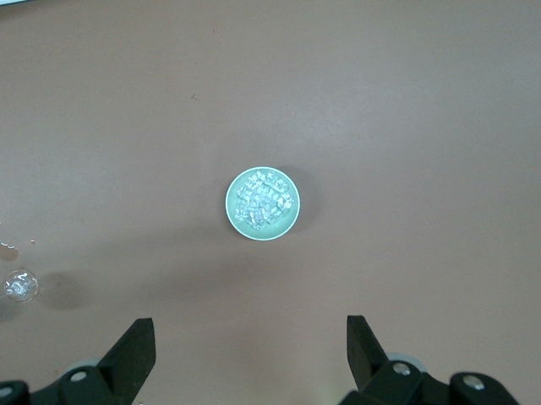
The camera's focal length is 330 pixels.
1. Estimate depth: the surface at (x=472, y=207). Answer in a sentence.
The camera sees the surface at (x=472, y=207) at a depth of 634 mm.
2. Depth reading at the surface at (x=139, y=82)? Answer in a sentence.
From the lens, the surface at (x=139, y=82) is about 622 mm away.
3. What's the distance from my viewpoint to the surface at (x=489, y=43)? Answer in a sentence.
The surface at (x=489, y=43) appears at a camera distance of 599 mm.
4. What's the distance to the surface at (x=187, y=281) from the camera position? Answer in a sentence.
The z-distance from the camera to the surface at (x=187, y=281) is 663 mm.
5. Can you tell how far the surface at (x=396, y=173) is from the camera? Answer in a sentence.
The distance between the camera and the surface at (x=396, y=173) comes out to 630 mm.
